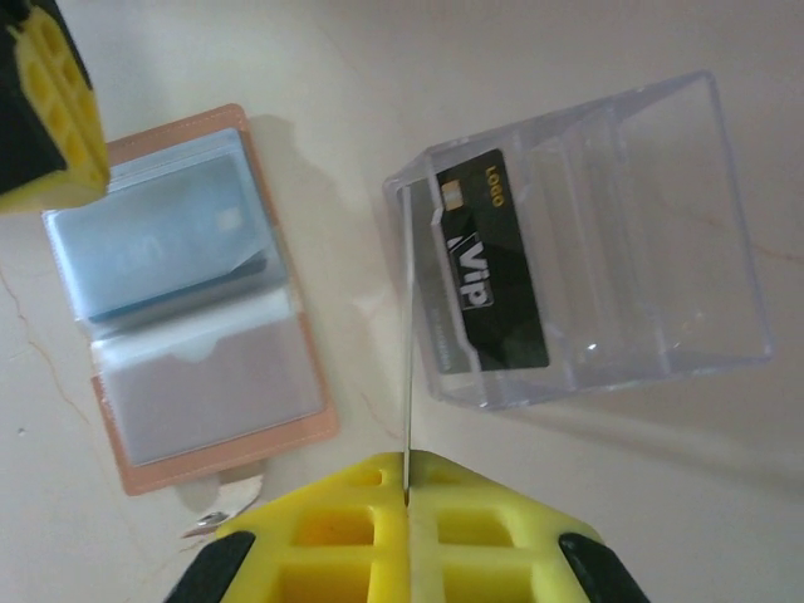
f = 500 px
Operator: Estimate the card holder at pixel column 177, row 275's real width, not how big it looks in the image. I need it in cm.
Robot: ~9.5cm
Operator: Please, the length of the card holder at pixel column 177, row 275 in cm?
Robot: ~15.7cm
